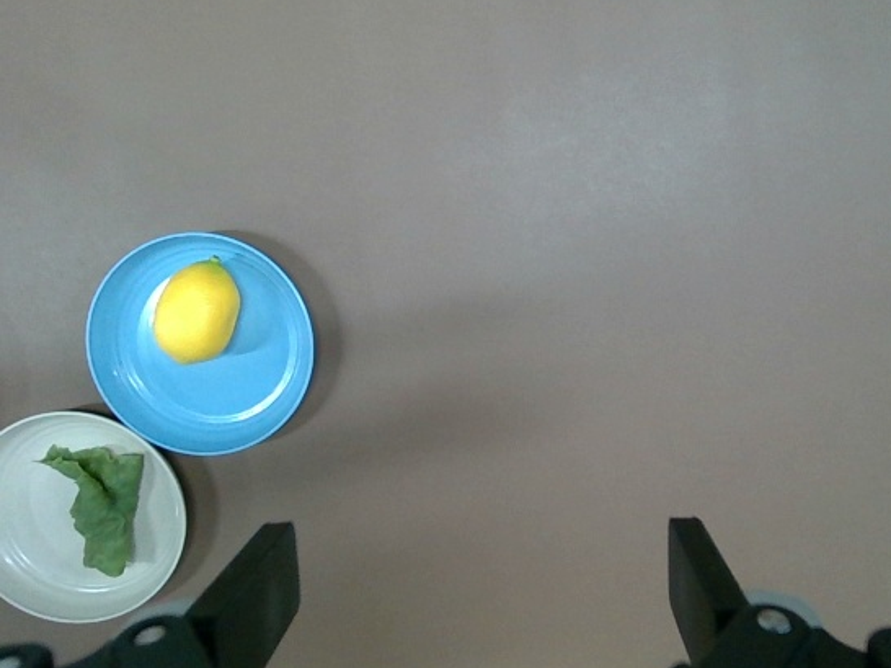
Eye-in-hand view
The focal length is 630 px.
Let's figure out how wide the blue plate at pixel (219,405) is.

Looks like 7.5 inches.

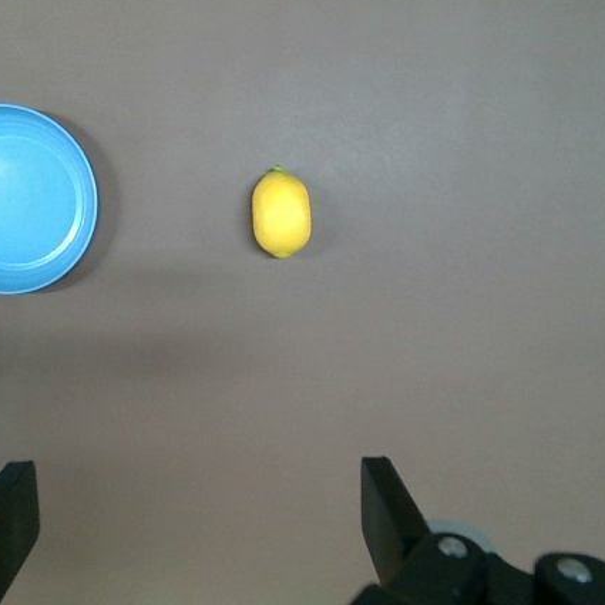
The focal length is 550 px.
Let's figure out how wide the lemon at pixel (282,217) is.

Looks like 2.2 inches.

